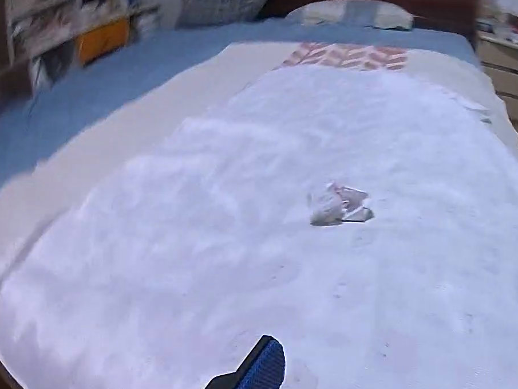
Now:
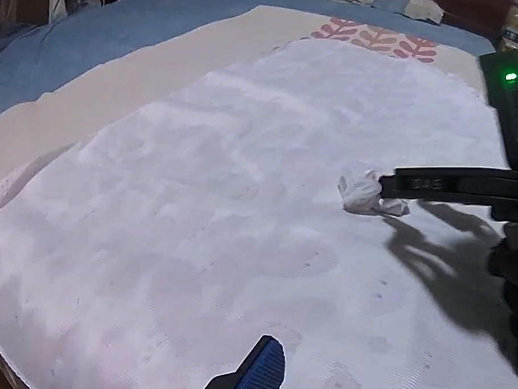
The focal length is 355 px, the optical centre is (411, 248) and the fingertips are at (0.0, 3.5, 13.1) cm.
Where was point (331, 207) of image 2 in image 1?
[299, 223]
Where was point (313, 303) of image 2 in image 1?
[278, 310]
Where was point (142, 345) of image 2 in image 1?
[136, 363]
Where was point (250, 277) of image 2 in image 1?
[223, 295]
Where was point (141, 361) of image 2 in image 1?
[135, 377]
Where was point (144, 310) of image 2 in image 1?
[137, 335]
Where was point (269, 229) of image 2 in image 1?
[241, 252]
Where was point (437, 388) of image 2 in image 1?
[395, 374]
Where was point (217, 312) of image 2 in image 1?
[195, 328]
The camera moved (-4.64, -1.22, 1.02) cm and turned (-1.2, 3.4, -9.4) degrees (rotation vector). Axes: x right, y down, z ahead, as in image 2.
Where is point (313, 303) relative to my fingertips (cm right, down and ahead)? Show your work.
In image 1: (278, 310)
Lens distortion: too large to triangulate
Estimated depth ≈ 19.8 cm
Right of the camera ≈ -5.7 cm
Down from the camera ≈ 3.2 cm
Offset = (right, down, depth) - fingertips = (-5.7, 3.2, 19.8) - (0.0, 3.5, 13.1) = (-5.7, -0.3, 6.7) cm
Between the fingers? no
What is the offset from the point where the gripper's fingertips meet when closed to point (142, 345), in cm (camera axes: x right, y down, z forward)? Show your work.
In image 1: (136, 363)
Lens distortion: too large to triangulate
Estimated depth ≈ 13.7 cm
Right of the camera ≈ -13.7 cm
Down from the camera ≈ 5.0 cm
Offset = (right, down, depth) - fingertips = (-13.7, 5.0, 13.7) - (0.0, 3.5, 13.1) = (-13.7, 1.5, 0.6) cm
Between the fingers? no
